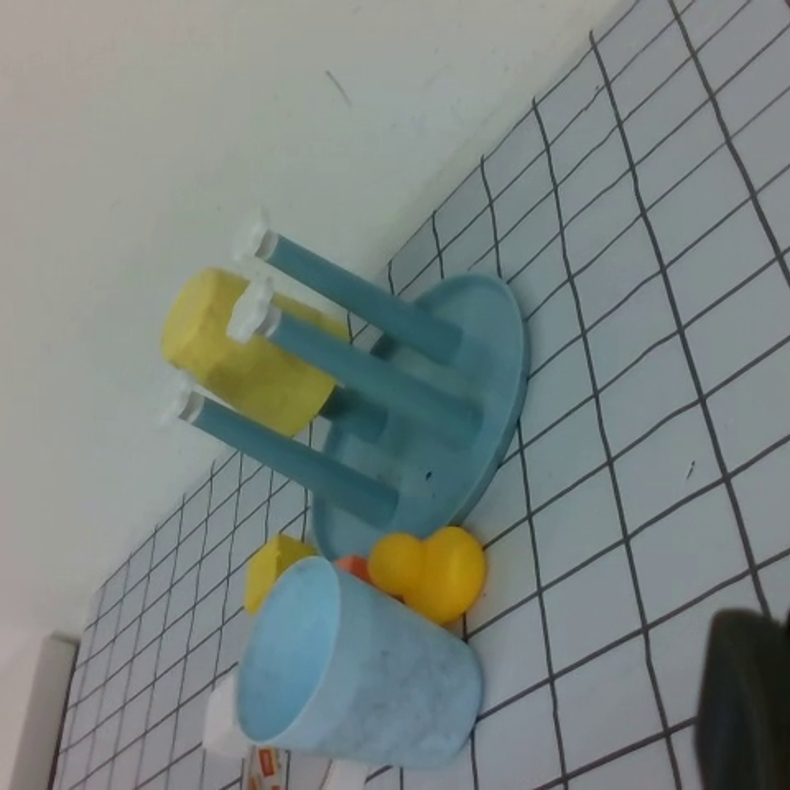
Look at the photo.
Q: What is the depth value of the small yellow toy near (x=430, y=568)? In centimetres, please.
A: 41.5 centimetres
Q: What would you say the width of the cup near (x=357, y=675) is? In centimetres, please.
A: 6.1 centimetres
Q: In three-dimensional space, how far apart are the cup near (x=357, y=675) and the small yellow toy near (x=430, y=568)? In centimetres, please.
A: 7.5 centimetres
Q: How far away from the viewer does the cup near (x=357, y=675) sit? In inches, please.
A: 13.8 inches
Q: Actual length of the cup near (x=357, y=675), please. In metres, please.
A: 0.094 metres
